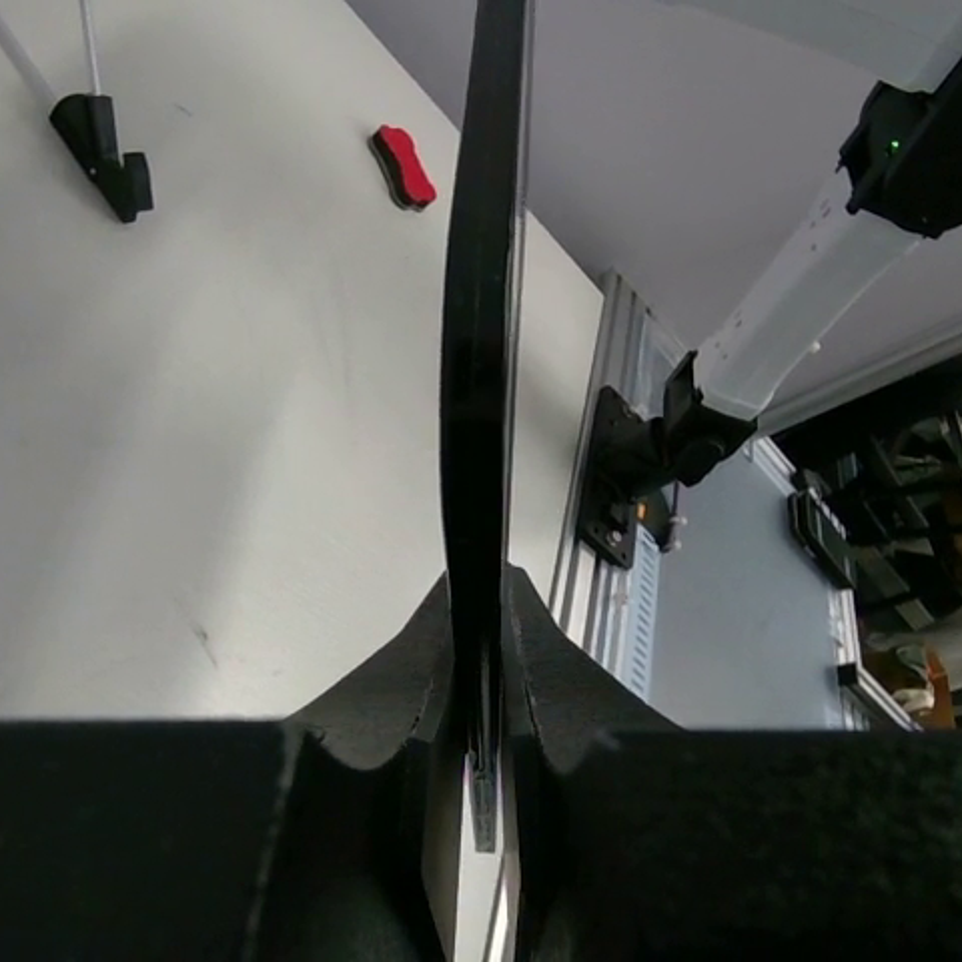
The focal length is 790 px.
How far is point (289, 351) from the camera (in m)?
0.516
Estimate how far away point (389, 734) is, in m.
0.073
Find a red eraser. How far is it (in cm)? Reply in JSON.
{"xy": [411, 185], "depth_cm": 66.4}
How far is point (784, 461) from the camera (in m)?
1.130
